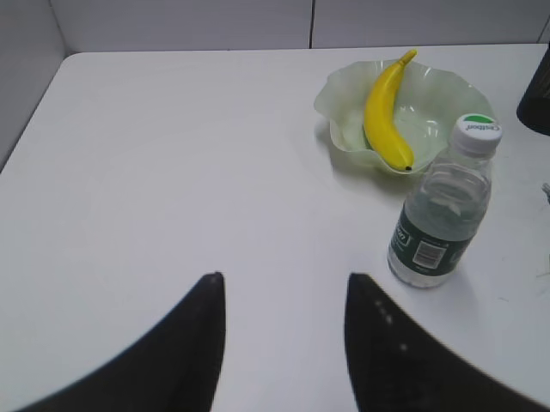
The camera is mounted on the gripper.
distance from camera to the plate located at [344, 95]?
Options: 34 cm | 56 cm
56 cm
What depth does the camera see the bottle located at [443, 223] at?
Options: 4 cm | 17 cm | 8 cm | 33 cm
33 cm
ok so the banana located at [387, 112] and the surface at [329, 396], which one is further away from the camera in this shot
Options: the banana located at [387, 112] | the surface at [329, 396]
the banana located at [387, 112]
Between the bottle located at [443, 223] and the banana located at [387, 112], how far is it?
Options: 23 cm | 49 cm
23 cm
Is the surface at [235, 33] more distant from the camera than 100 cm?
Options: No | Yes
No
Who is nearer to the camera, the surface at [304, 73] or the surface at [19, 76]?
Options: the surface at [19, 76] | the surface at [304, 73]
the surface at [19, 76]
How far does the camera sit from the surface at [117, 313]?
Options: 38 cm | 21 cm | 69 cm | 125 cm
38 cm
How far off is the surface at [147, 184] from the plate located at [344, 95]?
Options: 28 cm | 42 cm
28 cm
